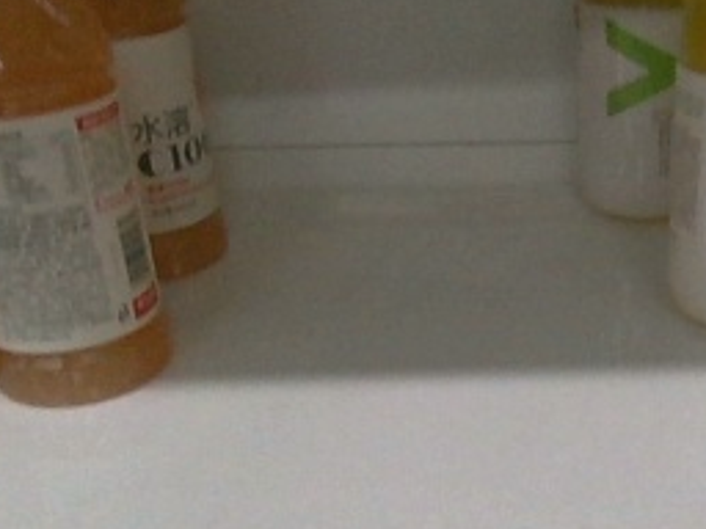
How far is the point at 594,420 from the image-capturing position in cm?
37.8

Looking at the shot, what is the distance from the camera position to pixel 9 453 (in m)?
0.40

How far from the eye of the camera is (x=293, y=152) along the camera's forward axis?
60.5 cm

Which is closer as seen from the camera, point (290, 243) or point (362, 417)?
point (362, 417)

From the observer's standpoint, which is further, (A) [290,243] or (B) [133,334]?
(A) [290,243]

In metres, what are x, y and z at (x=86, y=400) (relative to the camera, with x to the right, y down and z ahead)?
(-0.094, 0.050, 0.421)

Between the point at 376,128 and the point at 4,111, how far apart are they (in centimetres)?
24.3

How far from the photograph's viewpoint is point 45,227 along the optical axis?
398 mm

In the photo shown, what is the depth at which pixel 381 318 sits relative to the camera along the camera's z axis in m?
0.47

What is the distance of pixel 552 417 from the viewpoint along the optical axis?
0.38 metres

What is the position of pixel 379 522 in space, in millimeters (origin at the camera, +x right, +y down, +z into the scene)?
(8, 79, 339)

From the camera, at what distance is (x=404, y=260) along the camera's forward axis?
1.702ft

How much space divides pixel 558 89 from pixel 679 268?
17.5 centimetres

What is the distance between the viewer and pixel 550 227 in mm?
537

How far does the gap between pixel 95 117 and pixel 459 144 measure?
0.24 metres

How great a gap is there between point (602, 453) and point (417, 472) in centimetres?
6.2

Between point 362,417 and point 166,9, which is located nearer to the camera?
point 362,417

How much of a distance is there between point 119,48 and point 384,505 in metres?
0.23

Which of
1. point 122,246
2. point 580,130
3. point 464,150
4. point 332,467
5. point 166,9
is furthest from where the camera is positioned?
point 464,150

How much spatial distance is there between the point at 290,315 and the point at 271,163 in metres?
0.15

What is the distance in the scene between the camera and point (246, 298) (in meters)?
0.50

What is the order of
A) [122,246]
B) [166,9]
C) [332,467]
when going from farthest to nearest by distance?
1. [166,9]
2. [122,246]
3. [332,467]

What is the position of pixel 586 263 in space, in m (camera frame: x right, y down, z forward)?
(0.105, -0.001, 0.498)
